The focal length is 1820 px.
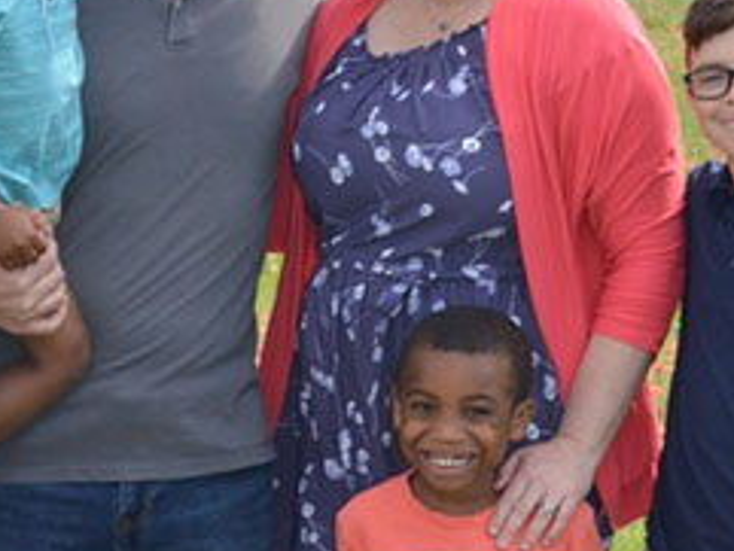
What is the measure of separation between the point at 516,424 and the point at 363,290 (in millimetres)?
438

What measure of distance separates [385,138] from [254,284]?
1.75ft

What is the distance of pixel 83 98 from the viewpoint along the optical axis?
3.88m

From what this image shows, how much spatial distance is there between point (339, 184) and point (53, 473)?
0.88 meters

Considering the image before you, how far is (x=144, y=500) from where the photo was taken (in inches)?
157

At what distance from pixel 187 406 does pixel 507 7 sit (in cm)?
110

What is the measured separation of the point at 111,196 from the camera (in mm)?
3901

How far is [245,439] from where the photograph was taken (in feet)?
13.3

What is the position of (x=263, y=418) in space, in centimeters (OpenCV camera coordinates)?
(-23, 32, 410)

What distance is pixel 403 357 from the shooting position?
3653mm

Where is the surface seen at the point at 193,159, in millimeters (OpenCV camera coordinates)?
(-374, -249, 3903)

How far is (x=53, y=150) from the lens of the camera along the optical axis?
3796 mm

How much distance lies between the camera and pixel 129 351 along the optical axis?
12.9ft

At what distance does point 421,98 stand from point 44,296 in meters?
0.89

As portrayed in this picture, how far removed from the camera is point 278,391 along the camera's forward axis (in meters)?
4.18

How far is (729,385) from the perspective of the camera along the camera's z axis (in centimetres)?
384

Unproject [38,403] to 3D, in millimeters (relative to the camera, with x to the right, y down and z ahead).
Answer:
(-694, 270, 3833)

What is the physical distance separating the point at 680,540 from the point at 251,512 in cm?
94
